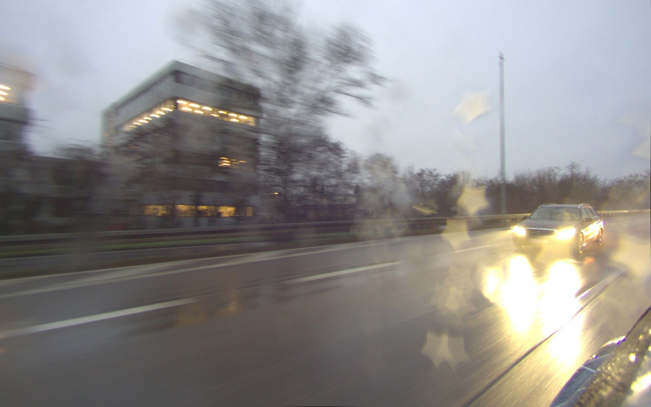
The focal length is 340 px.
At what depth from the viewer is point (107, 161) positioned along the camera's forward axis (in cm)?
2826

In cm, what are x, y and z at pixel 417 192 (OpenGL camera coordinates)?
(1501, 109, -5234)

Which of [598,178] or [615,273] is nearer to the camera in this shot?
[615,273]

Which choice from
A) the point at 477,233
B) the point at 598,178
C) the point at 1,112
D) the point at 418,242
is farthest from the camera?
the point at 598,178

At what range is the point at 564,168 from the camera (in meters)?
42.2

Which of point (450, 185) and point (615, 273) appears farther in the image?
point (450, 185)

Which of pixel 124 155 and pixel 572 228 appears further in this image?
pixel 124 155

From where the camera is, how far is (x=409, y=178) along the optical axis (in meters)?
56.1

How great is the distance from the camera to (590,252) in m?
10.2

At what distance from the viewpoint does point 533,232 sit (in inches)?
422

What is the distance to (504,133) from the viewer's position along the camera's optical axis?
93.0 feet

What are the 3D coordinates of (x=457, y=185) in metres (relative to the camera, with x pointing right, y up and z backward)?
(25.70, 2.64, -63.29)

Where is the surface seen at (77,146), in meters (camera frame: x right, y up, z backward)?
(-17.06, 3.62, -23.58)

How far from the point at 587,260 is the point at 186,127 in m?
12.5

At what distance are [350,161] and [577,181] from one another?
1103 inches

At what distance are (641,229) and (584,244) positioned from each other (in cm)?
1407

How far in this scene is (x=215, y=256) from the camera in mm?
9122

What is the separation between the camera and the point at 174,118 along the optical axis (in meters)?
12.4

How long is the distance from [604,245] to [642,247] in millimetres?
1173

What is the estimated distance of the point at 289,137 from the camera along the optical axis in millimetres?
13637

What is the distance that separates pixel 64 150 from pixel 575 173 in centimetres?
5290

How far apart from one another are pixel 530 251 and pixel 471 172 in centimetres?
5825

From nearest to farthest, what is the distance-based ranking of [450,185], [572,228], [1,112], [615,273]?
[615,273] → [572,228] → [1,112] → [450,185]
